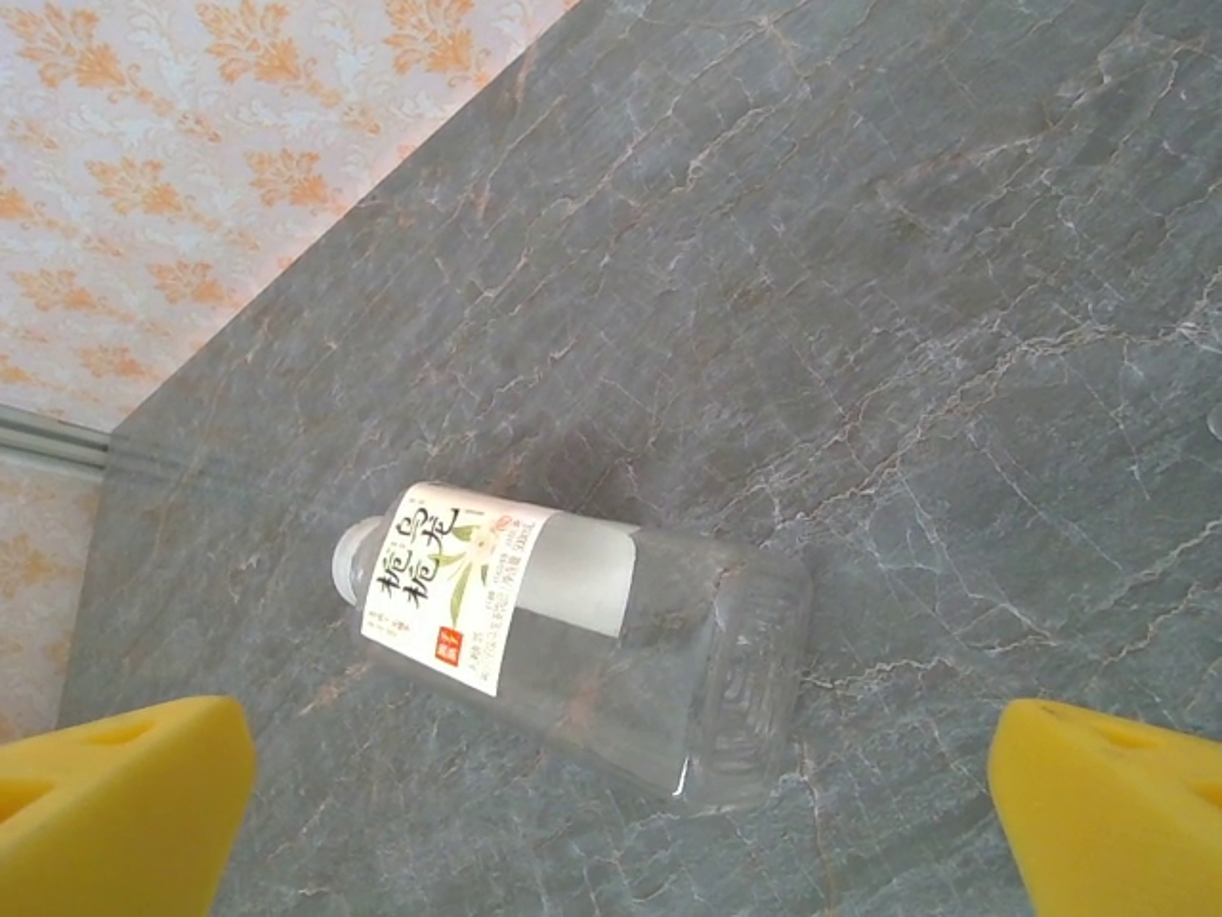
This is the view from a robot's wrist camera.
the bottle depth (cm) ... 19.2
the flowered white label depth (cm) ... 24.9
the bottle width (real) (cm) ... 6.3
